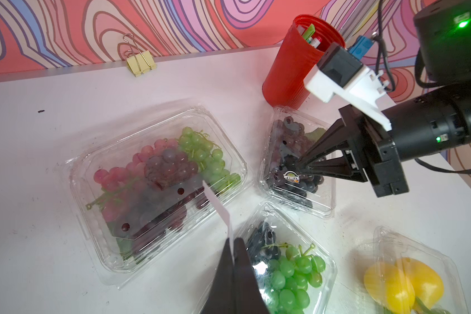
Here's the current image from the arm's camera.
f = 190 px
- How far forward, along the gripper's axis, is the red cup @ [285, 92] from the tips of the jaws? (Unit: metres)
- 0.349 metres
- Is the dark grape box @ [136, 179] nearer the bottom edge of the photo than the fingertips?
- no
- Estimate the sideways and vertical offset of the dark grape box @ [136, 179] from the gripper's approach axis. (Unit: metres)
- 0.133 metres left; 0.069 metres down
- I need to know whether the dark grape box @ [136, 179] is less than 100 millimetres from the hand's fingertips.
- no
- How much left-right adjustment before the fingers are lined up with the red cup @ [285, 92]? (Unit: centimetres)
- 11.3 centimetres right
